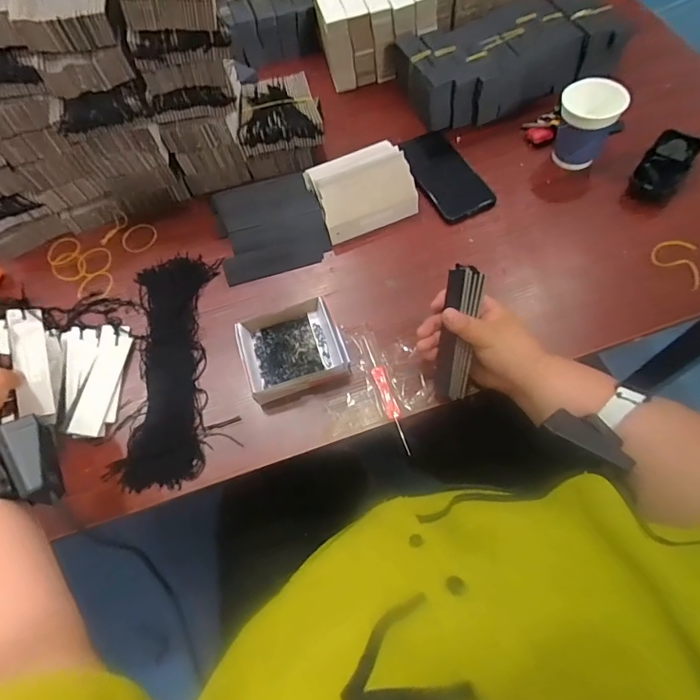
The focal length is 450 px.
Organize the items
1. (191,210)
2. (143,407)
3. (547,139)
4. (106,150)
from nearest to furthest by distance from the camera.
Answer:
(143,407) < (106,150) < (547,139) < (191,210)

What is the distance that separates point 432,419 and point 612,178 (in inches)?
16.02

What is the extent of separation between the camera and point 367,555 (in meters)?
0.368

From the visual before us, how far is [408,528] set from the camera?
36.8 cm

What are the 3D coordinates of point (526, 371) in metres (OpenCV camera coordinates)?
(0.172, 0.020, 0.433)

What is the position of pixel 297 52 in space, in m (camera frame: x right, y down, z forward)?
(-0.093, -0.521, 0.781)

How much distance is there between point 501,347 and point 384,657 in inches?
11.54

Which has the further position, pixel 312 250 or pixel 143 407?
pixel 312 250

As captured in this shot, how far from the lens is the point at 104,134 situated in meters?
0.551

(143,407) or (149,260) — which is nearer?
(143,407)

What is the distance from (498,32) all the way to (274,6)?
0.367m

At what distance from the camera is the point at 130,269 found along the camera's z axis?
2.036 ft

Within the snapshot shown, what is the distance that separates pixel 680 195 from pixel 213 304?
27.44 inches

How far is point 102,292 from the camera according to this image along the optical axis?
60.9cm

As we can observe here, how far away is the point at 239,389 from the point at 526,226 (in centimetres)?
43.3

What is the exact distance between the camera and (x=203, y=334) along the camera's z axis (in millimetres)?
563

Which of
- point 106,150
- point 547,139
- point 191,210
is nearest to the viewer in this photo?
point 106,150

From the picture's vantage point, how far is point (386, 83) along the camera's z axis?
74.6cm

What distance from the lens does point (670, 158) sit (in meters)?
0.570

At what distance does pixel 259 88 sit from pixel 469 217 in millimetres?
348

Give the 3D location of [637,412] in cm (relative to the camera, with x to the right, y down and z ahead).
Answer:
(24.9, 5.4, 38.6)

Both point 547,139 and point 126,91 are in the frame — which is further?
point 547,139

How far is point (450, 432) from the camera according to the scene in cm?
55.2
